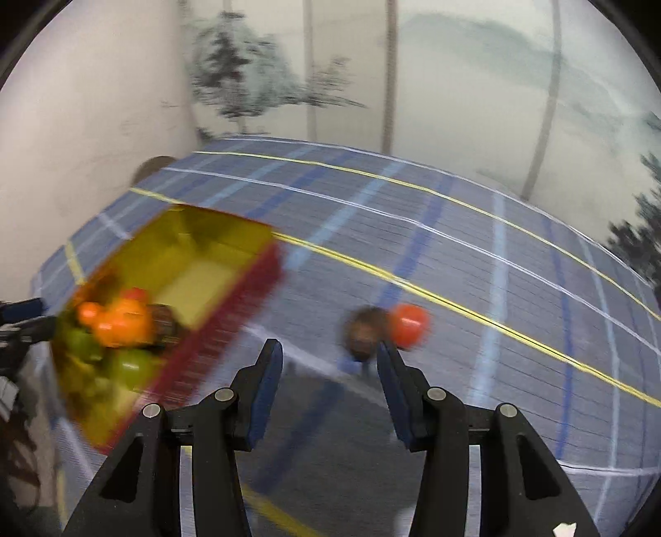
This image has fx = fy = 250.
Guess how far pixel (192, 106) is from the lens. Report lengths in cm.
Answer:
128.1 centimeters
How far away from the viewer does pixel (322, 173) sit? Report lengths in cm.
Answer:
41.2 centimeters
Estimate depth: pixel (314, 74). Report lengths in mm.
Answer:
838 millimeters
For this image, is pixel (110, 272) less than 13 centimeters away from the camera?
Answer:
no
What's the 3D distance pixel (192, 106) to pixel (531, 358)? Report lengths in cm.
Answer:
204.9 centimeters
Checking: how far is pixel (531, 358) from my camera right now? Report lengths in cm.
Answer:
17.0 centimeters
